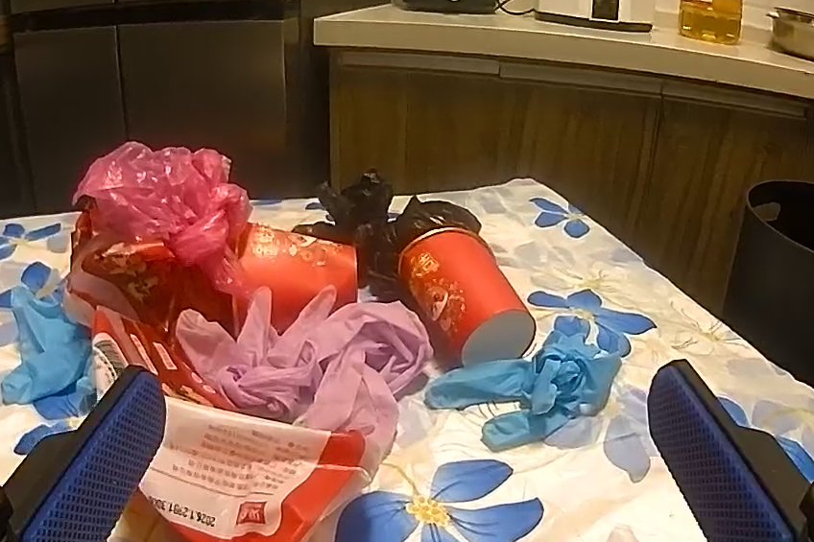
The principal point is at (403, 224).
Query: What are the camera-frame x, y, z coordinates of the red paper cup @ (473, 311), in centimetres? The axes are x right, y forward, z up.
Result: (4.2, 34.8, -6.0)
